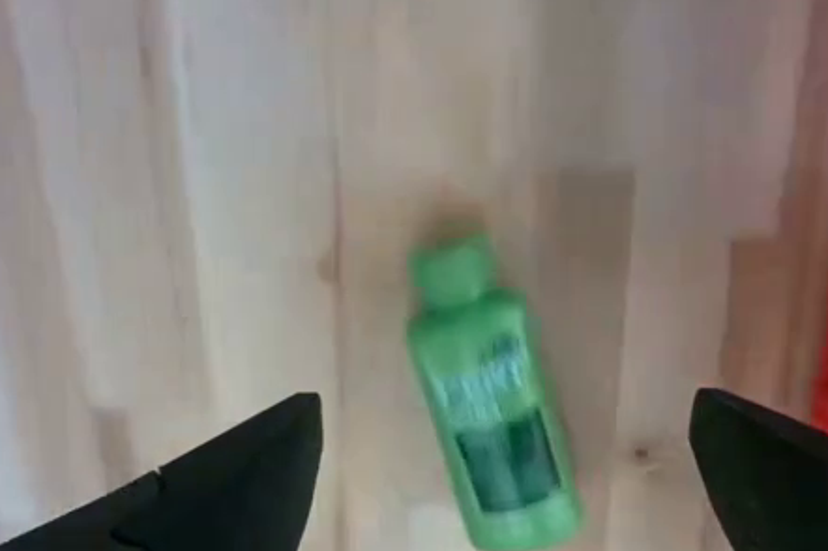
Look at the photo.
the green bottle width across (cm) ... 3.4
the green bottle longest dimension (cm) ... 9.8
